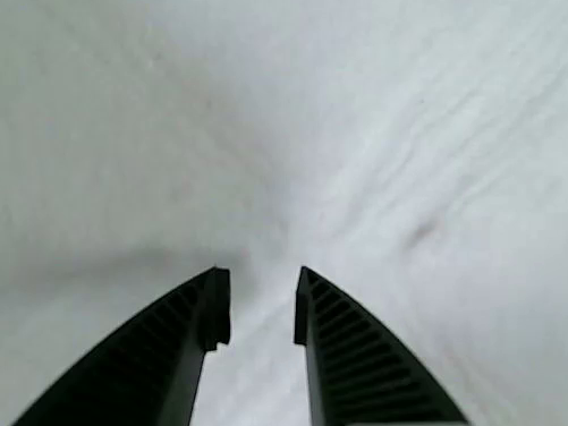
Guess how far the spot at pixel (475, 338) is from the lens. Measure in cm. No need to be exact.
15 cm
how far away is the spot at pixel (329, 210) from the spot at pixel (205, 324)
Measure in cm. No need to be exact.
5 cm
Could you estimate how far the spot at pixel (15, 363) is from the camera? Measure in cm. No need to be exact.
13 cm
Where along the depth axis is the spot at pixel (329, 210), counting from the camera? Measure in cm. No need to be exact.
14 cm
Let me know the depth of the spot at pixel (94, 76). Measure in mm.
130 mm
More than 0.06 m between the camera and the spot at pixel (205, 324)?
Yes
